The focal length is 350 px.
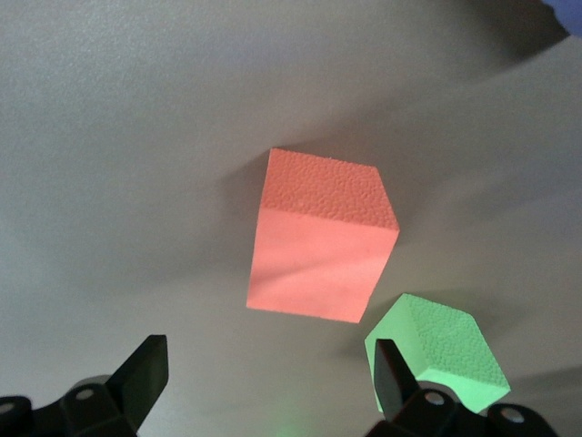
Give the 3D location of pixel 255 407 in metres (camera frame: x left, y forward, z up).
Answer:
(0.038, 0.349, -0.184)

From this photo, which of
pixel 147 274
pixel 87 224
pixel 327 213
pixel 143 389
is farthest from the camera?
pixel 147 274

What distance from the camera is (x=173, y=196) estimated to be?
8.26 inches

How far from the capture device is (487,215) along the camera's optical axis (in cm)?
21.2

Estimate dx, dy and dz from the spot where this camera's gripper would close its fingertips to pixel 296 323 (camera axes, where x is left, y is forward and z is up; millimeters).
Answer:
(-13, 110, -16)

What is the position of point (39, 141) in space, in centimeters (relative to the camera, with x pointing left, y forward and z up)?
(14.0, 19.2, 4.4)

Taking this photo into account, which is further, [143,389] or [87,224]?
[87,224]

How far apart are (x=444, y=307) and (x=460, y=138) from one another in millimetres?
130

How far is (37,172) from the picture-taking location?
0.203 meters

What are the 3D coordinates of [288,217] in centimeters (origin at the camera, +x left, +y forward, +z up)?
(0.2, 14.6, 0.2)

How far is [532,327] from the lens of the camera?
0.889 feet

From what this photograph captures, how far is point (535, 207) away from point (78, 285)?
31.0cm

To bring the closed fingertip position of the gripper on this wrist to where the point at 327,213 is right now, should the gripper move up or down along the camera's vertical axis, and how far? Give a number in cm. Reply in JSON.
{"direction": "up", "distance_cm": 6.6}

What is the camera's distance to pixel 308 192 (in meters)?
0.160

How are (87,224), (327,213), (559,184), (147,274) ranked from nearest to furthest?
(327,213)
(559,184)
(87,224)
(147,274)

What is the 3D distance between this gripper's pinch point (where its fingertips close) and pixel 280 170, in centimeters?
8.8

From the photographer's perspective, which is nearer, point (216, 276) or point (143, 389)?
point (143, 389)

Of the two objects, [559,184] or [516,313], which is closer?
[559,184]

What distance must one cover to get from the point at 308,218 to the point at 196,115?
0.280ft

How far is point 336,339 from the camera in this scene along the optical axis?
28.4cm

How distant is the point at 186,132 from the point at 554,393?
38.7 cm

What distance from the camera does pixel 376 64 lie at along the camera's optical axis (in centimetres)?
16.5

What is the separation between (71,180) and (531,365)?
37.7 cm

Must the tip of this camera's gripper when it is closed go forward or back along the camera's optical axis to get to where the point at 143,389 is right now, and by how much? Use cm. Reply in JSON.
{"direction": "back", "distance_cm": 3.8}

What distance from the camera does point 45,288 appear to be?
25.8cm

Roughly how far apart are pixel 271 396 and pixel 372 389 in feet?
0.315

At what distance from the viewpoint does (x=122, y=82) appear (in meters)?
0.173
